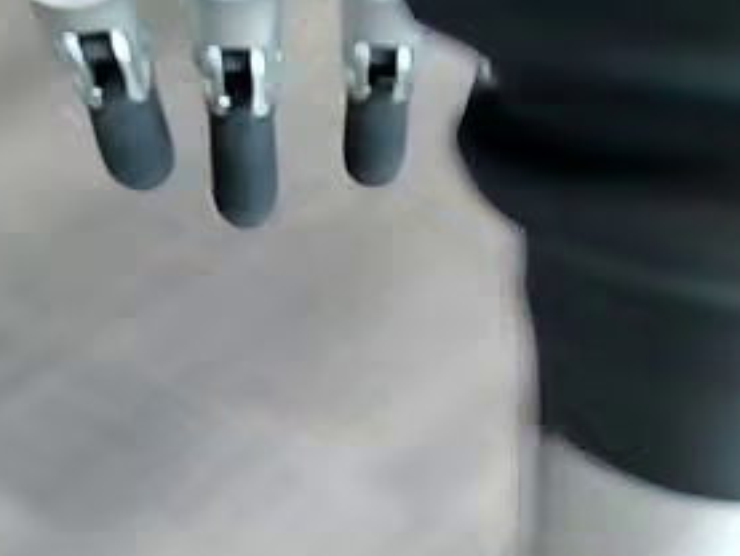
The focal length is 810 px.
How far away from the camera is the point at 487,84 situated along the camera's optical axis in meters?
0.069

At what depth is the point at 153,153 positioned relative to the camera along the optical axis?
0.614 ft

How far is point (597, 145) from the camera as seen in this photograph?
0.064 metres

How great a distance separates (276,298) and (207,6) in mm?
512

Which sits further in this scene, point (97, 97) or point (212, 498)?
point (212, 498)

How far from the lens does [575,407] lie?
0.119m

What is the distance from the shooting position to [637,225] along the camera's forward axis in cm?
6.4

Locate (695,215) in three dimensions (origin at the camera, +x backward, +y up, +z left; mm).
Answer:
(-62, 5, -24)

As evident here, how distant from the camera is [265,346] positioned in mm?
642

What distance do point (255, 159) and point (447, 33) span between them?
0.131m

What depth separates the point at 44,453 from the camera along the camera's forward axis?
1.862ft

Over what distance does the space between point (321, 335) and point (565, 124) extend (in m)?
0.602

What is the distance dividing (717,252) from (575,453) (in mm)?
69

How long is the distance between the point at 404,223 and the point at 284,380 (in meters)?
0.175

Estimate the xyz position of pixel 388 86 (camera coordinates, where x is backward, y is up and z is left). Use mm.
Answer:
(-150, 34, -3)

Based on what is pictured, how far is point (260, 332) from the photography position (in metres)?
0.641

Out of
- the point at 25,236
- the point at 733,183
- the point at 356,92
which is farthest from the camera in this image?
the point at 25,236

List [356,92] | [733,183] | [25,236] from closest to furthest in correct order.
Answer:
[733,183]
[356,92]
[25,236]

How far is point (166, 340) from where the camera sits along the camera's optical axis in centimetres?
61.2

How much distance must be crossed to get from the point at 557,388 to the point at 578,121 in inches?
2.54

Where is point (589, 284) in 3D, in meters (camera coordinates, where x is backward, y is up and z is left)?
(-0.071, -0.001, -0.019)

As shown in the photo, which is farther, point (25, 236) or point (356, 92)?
point (25, 236)

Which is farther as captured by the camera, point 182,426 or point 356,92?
point 182,426
